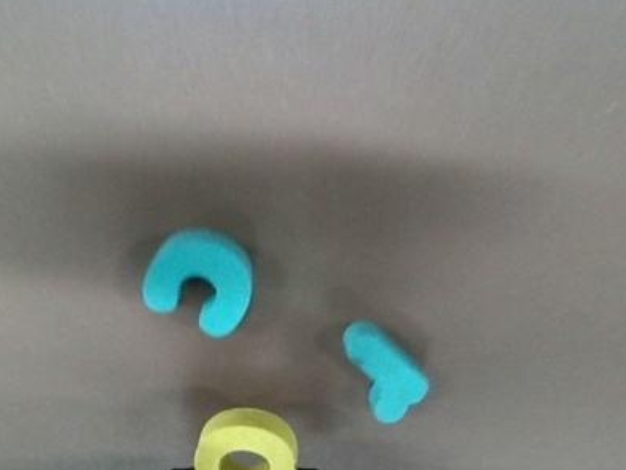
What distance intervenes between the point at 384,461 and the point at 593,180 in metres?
0.090

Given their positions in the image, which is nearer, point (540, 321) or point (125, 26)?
point (125, 26)

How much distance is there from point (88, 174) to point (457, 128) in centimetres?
8.4

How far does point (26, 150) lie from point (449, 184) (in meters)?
0.096

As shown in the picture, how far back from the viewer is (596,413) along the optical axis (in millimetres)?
171

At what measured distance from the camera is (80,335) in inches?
5.82

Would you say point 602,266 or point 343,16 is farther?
point 602,266

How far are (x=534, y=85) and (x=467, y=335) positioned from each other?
62 millimetres

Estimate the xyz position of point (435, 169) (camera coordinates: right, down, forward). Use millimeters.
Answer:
(28, -15, 145)

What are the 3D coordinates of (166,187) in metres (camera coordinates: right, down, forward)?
(-0.033, -0.011, 0.139)

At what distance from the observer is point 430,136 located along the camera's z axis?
14.2cm

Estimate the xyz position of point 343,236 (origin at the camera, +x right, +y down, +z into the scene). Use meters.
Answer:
(0.007, 0.001, 0.147)

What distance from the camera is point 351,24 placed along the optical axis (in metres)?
0.133

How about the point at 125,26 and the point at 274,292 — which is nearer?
the point at 125,26

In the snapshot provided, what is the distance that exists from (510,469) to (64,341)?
0.416 feet

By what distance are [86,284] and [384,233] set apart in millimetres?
72

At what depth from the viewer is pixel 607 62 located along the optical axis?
0.464 ft

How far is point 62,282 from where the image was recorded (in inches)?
5.64

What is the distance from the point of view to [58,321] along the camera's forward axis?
146 millimetres

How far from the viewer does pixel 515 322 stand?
15.9cm

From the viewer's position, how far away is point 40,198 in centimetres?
13.7
